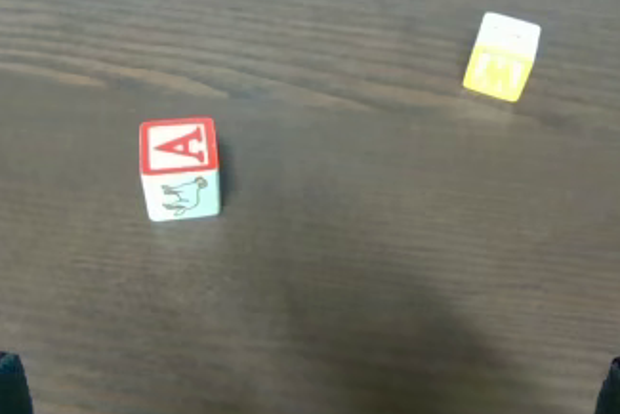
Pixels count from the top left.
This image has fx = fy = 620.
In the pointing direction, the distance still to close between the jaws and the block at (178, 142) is 15.8 centimeters.
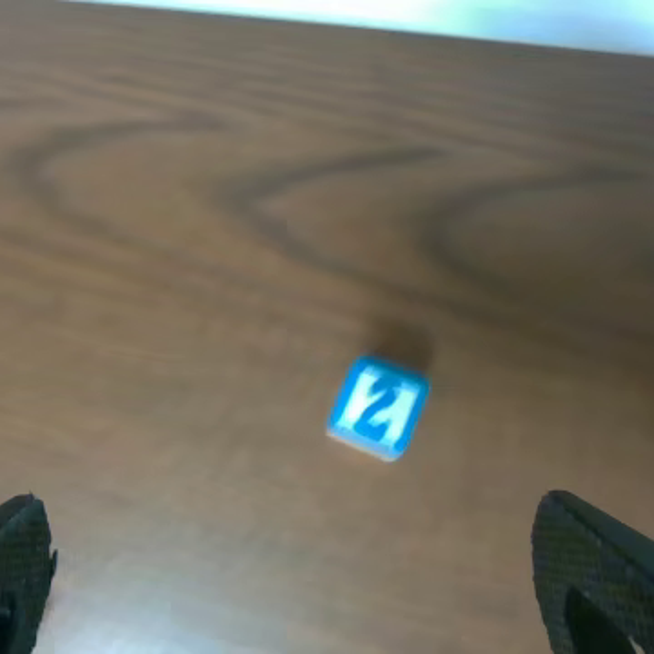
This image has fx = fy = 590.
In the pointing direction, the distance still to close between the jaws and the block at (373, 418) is 11.5 centimeters.
